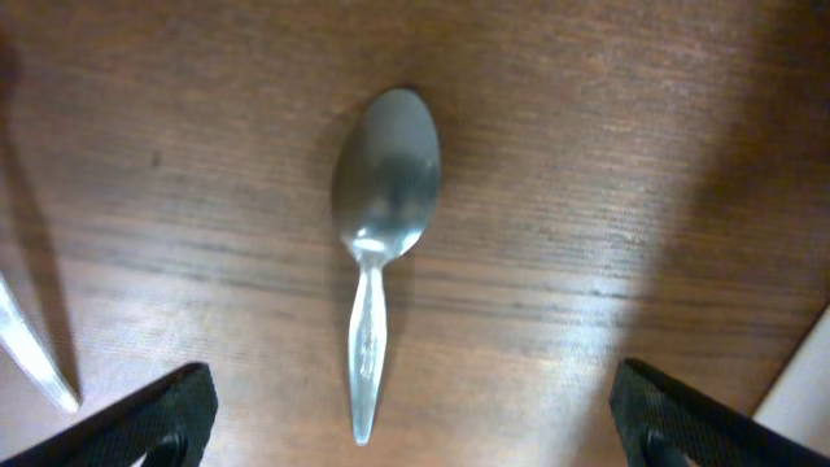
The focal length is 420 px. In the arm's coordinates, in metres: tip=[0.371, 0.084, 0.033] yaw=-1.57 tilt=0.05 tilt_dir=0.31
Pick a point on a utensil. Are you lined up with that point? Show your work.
Utensil: at (21, 343)
Spot straight below the gripper: (415, 286)
Error right in the picture: about -0.136 m
Error up in the picture: about -0.024 m
Picture right, in the arm's axes = (cos(yaw), sin(yaw)) = (cos(-1.57), sin(-1.57)) = (0.001, -1.000)
Picture up, in the arm's axes = (-sin(yaw), cos(yaw)) = (1.000, 0.001)
Move = error right * picture right + error up * picture up = -0.136 * (0.001, -1.000) + (-0.024) * (1.000, 0.001) = (-0.024, 0.136) m
Target = tip + move = (0.371, 0.084) + (-0.024, 0.136) = (0.347, 0.220) m
Distance to move = sqrt((-0.024)^2 + 0.136^2) = 0.138 m
Lined up (within 0.02 m)? 0.138 >= 0.02, so no
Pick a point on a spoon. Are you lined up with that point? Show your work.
Spoon: at (387, 173)
Spot straight below the gripper: (415, 286)
Error right in the picture: about -0.008 m
Error up in the picture: about 0.040 m
Picture right, in the arm's axes = (cos(yaw), sin(yaw)) = (cos(-1.57), sin(-1.57)) = (0.001, -1.000)
Picture up, in the arm's axes = (-sin(yaw), cos(yaw)) = (1.000, 0.001)
Move = error right * picture right + error up * picture up = -0.008 * (0.001, -1.000) + 0.040 * (1.000, 0.001) = (0.040, 0.008) m
Target = tip + move = (0.371, 0.084) + (0.040, 0.008) = (0.411, 0.092) m
Distance to move = sqrt(0.040^2 + 0.008^2) = 0.041 m
Lined up (within 0.02 m)? 0.041 >= 0.02, so no
